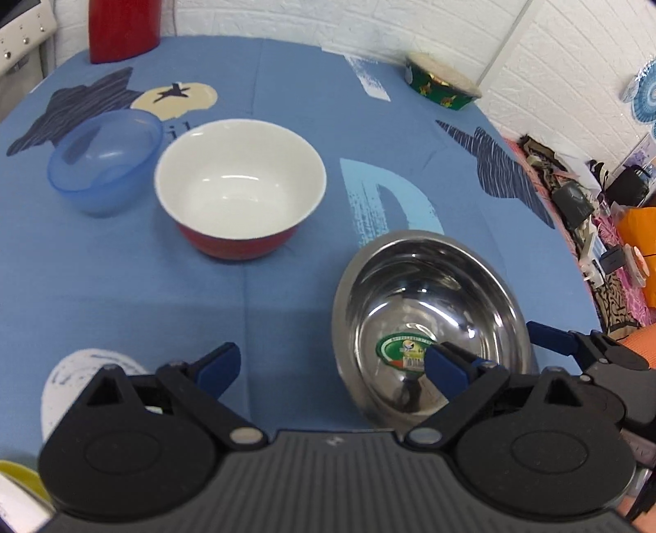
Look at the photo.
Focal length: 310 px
1. Is it more than 900 mm from the camera to the spot at pixel (337, 60)?
[a] Yes
[b] No
[b] No
2. Is it more than 420 mm from the camera to the spot at pixel (373, 269)?
[a] No
[b] Yes
[a] No
3. Is it more than 600 mm from the camera to the spot at pixel (340, 107)?
[a] No
[b] Yes
[a] No
4. Is it more than 300 mm from the camera to the spot at pixel (271, 397)?
[a] No
[b] Yes
[a] No
